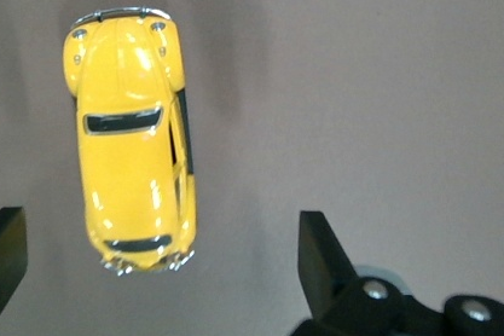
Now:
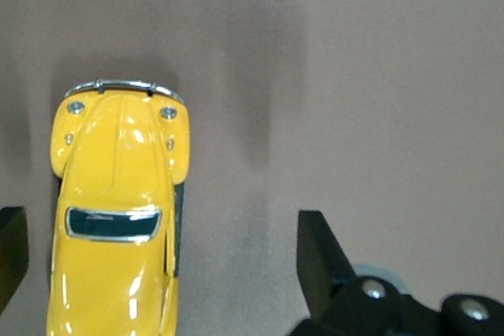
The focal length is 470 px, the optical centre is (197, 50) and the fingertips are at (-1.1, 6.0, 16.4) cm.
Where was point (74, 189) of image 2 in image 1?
[87, 99]
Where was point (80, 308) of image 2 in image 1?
[110, 202]
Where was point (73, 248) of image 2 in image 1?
[93, 145]
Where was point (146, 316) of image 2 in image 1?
[166, 199]
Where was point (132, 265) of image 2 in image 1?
[144, 153]
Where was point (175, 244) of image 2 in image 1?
[183, 140]
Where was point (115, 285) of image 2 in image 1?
[134, 174]
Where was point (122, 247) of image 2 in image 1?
[133, 137]
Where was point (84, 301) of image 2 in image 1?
[111, 191]
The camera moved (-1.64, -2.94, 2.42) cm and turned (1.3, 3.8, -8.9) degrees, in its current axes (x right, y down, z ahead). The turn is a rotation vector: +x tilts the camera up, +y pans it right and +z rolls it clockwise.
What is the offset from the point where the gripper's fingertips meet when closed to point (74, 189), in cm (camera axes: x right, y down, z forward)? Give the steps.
Match in image 1: (87, 99)
Lens distortion: small
Corrected for the turn = (87, 99) rotated by (-1.3, -3.8, 8.9) degrees = (46, 90)
Parallax in y = 90 − 189 = -99 px
Pixels from centre = 90 − 50 = 40 px
Depth = (focal length × move down − pixels from centre × move ahead) / parallax = (470 × (-2.94) − 40 × 2.42) / (-99) = (-1381.8 − 96.8) / (-99) = -1478.6 / (-99) = 14.9 cm
Right of the camera = (x − centre x) × depth / focal length = (74 − 197) × 14.9 / 470 = -3.9 cm
Down from the camera = (y − centre y) × depth / focal length = (189 − 50) × 14.9 / 470 = 4.4 cm
Offset = (right, down, depth) − fingertips = (-3.9, 4.4, 14.9) − (-1.1, 6.0, 16.4) = (-2.8, -1.6, -1.5) cm
Is that point where the fingertips would close? maybe
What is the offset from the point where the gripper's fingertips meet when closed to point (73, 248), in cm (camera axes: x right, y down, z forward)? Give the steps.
Match in image 1: (93, 145)
Lens distortion: small
Corrected for the turn = (93, 145) rotated by (-1.3, -3.8, 8.9) degrees = (45, 138)
Parallax in y = 138 − 248 = -110 px
Pixels from centre = 138 − 50 = 88 px
Depth = (focal length × move down − pixels from centre × move ahead) / parallax = (470 × (-2.94) − 88 × 2.42) / (-110) = (-1381.8 − 212.96) / (-110) = -1594.76 / (-110) = 14.5 cm
Right of the camera = (x − centre x) × depth / focal length = (73 − 197) × 14.5 / 470 = -3.8 cm
Down from the camera = (y − centre y) × depth / focal length = (248 − 50) × 14.5 / 470 = 6.1 cm
Offset = (right, down, depth) − fingertips = (-3.8, 6.1, 14.5) − (-1.1, 6.0, 16.4) = (-2.7, 0.1, -1.9) cm
Is that point where the fingertips would close? maybe
